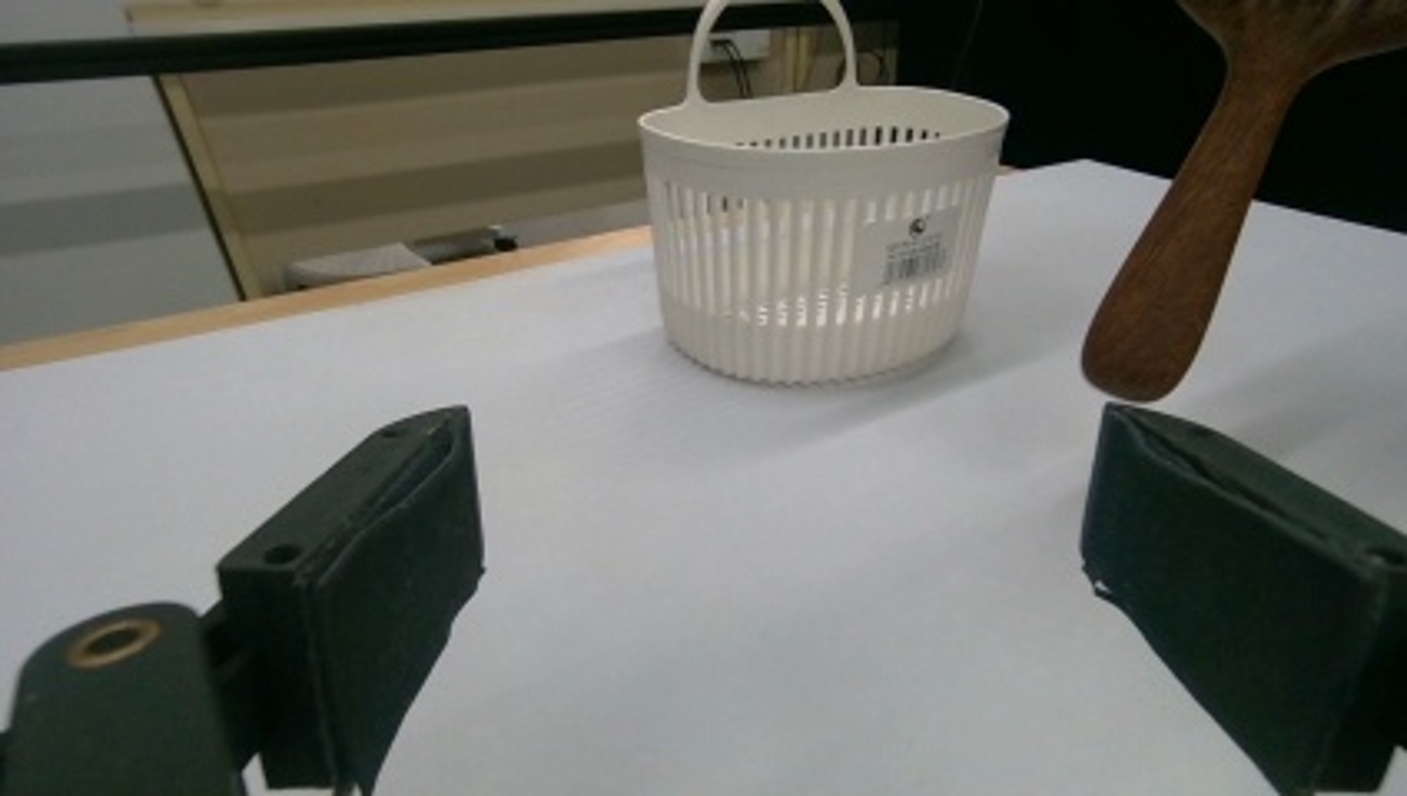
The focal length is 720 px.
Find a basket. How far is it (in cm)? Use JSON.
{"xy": [817, 190], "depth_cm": 26.1}
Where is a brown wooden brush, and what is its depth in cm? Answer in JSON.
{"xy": [1282, 38], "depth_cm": 19.7}
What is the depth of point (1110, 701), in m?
0.18
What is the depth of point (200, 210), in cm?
117.3
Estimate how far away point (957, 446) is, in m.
0.27
